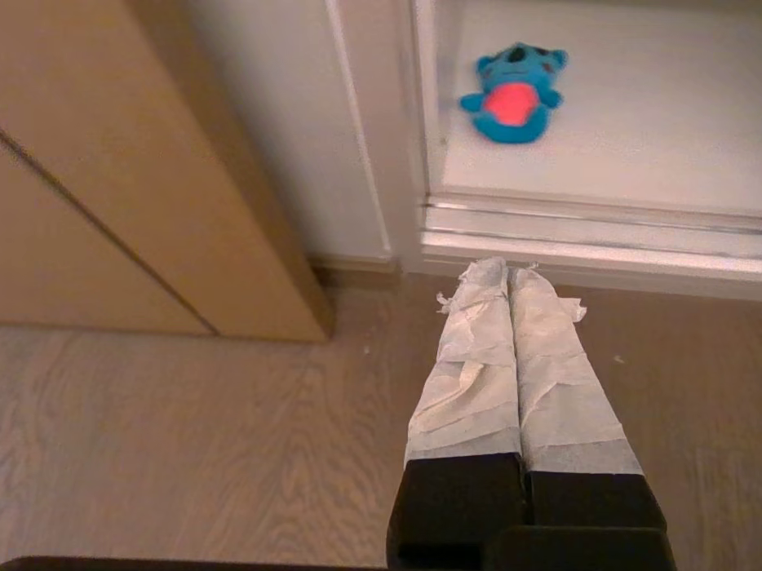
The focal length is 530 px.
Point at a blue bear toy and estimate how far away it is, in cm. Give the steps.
Position in the image: (511, 107)
Opposite edges: (503, 142), (521, 43)
Size in the image = sqrt((521 - 503)^2 + (142 - 43)^2) = 101 px
Actual size ≈ 15.2 cm
Distance = focal length * actual size / size in the image = 530 * 15.2 / 101 = 79.8 cm
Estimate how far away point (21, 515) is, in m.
0.65
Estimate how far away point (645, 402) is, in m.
0.71
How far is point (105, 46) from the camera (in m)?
0.30
